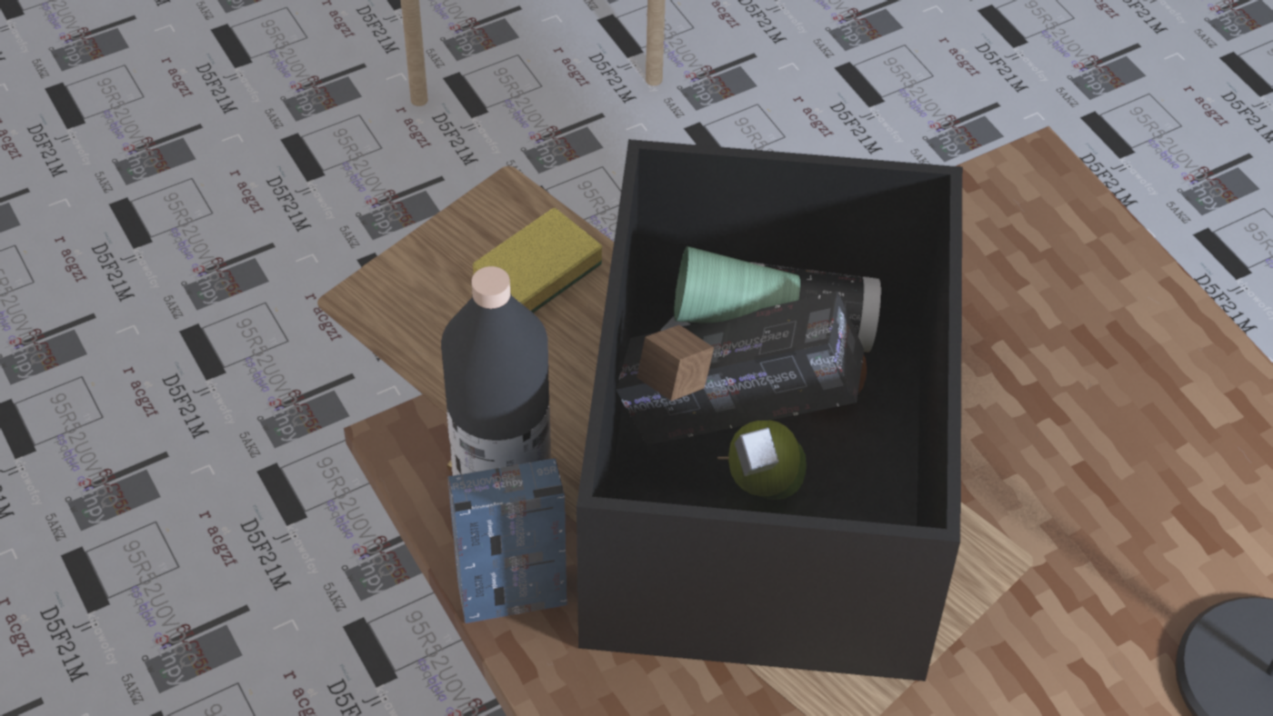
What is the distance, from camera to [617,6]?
11.503ft

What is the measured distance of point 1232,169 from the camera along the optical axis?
3298 millimetres

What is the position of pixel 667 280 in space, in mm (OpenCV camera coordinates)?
(30, -75, 2021)

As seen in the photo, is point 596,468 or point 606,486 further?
point 606,486

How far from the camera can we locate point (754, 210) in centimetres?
193.0

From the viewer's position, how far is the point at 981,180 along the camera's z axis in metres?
2.16

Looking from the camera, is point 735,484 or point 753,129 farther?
point 753,129

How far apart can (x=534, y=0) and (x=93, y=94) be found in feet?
2.42

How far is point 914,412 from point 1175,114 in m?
1.58

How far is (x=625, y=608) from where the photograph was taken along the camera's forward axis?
1.76 metres

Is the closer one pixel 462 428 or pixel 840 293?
pixel 462 428

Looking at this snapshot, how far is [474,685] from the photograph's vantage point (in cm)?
271.5

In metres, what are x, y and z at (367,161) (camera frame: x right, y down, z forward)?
(-0.420, -0.308, 3.281)

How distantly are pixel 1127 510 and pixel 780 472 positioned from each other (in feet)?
1.13

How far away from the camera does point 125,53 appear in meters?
3.42

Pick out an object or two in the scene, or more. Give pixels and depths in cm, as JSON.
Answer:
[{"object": "box", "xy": [755, 371], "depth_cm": 179.7}]

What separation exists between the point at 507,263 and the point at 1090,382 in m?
0.57

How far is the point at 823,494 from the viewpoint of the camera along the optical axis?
1.92 m
